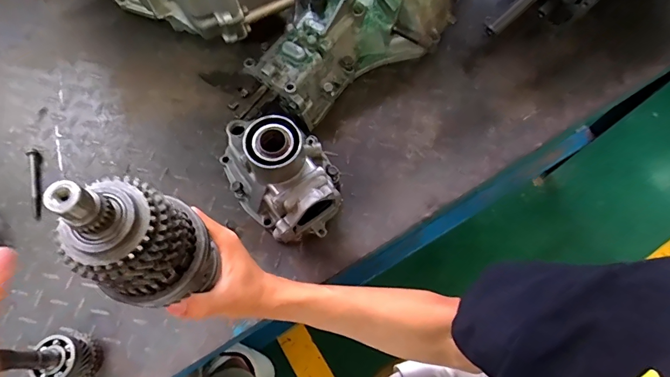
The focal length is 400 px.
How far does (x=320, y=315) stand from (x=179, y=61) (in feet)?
1.521

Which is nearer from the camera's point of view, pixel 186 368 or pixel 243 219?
pixel 186 368

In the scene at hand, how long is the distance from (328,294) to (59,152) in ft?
1.508

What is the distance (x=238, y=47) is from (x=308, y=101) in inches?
7.67

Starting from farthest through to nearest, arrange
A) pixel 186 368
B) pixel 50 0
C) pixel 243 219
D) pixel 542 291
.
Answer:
pixel 50 0
pixel 243 219
pixel 186 368
pixel 542 291

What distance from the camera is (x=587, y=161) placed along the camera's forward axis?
1.522 metres

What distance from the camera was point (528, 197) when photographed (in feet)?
4.643

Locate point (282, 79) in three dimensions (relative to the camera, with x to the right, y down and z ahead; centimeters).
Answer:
(-7.0, -14.6, 53.8)

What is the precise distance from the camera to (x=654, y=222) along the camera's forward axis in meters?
1.481

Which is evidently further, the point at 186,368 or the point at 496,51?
the point at 496,51

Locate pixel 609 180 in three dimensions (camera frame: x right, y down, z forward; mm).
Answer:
(1033, -31, 1508)

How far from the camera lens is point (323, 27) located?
1.839 ft

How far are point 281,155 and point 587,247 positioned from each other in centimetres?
142.5

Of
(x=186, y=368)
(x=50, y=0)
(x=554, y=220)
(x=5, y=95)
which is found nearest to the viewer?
(x=186, y=368)

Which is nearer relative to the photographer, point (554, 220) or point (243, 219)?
point (243, 219)

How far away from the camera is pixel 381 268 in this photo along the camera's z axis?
3.470 feet

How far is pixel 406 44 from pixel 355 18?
8.8 centimetres

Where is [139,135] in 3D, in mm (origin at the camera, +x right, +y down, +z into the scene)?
(-293, -79, 602)

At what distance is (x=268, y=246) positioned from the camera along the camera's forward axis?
532 mm

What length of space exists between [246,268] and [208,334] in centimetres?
15.6

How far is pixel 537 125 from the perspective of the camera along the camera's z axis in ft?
1.912

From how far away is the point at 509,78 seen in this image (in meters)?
0.644

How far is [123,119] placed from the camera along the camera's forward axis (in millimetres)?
610
